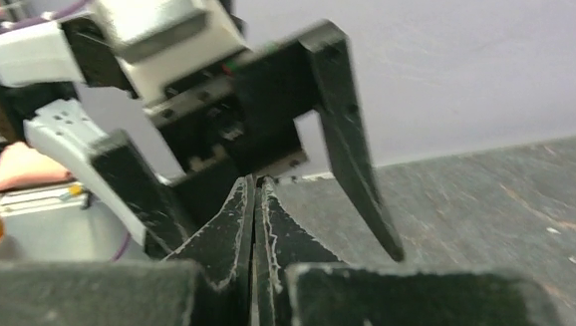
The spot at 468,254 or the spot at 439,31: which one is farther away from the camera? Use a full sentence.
Of the spot at 468,254 and the spot at 439,31, the camera is farther from the spot at 439,31.
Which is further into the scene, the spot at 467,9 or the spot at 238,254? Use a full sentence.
Comparing the spot at 238,254 and the spot at 467,9, the more distant object is the spot at 467,9.
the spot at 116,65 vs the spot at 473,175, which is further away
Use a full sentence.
Of the spot at 116,65 and the spot at 473,175, the more distant from the viewpoint is the spot at 473,175.
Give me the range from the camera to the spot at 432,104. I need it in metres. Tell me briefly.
The spot at 432,104 is at a depth of 0.739 meters.
